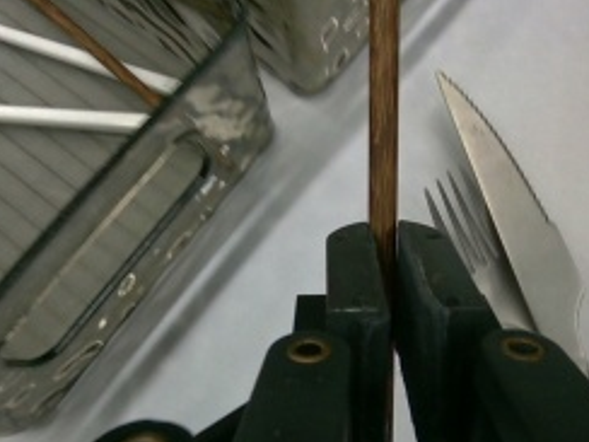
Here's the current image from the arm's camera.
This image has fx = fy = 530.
farther-by the point at (216,223) vs the point at (322,339) (inches) = 5.5
camera-to-point at (261,329) distance (inches) = 7.8
straight-line distance the point at (177,184) to the point at (435,218) (inches) = 4.1
the point at (230,165) distance to camera (inches) = 7.7
the point at (435,218) depth estimate (inches) = 8.0
camera depth of the point at (177,184) (inches) = 8.4
